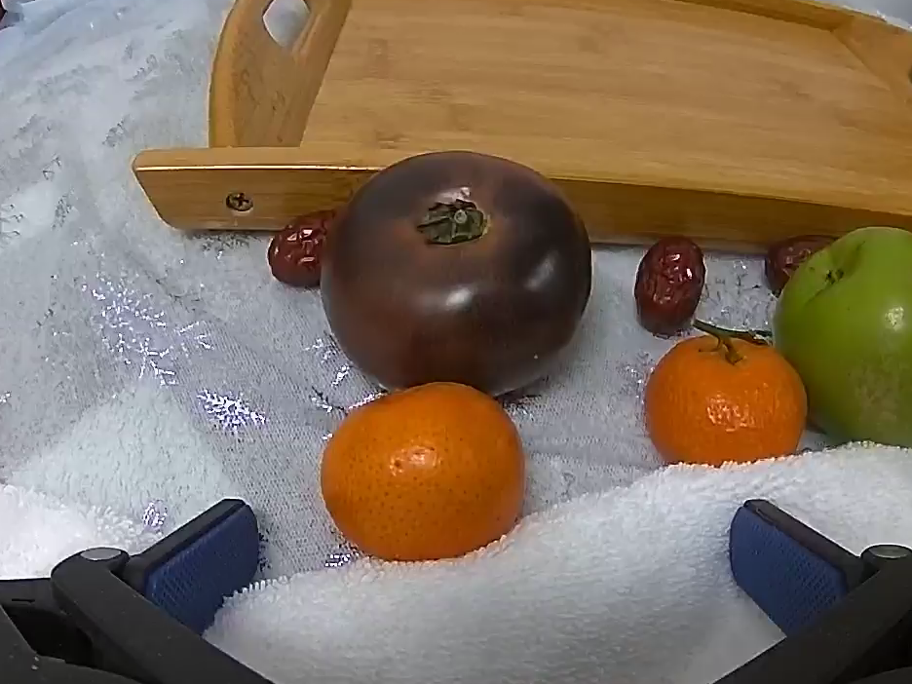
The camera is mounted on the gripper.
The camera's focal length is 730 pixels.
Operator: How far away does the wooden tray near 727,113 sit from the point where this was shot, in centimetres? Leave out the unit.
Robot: 28.4
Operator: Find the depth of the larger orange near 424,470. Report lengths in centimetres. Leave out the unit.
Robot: 13.0
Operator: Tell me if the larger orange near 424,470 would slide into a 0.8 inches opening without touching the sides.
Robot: nope
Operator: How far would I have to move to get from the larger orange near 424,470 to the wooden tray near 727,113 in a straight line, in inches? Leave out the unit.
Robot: 8.7
